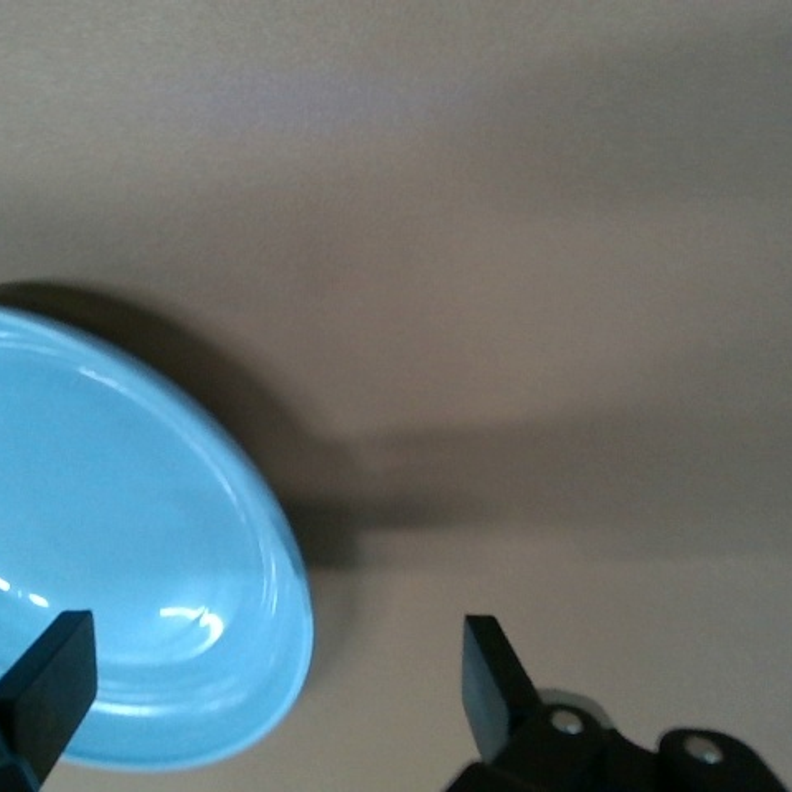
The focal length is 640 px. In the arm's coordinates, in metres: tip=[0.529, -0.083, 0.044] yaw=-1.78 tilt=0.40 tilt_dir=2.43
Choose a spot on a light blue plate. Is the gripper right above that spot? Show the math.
Light blue plate: at (2, 474)
Spot straight below the gripper: (307, 563)
Gap right in the picture ≈ -0.113 m
Gap up in the picture ≈ 0.006 m
Picture right, in the arm's axes = (cos(yaw), sin(yaw)) = (cos(-1.78), sin(-1.78)) = (-0.208, -0.978)
Picture up, in the arm's axes = (-sin(yaw), cos(yaw)) = (0.978, -0.208)
Move = gap right * picture right + gap up * picture up = -0.113 * (-0.208, -0.978) + 0.006 * (0.978, -0.208) = (0.029, 0.109) m
New position = tip + move = (0.529, -0.083) + (0.029, 0.109) = (0.558, 0.026) m
Length of the move = sqrt(0.029^2 + 0.109^2) = 0.113 m
Lined up (within 0.02 m)? 0.113 >= 0.02, so no
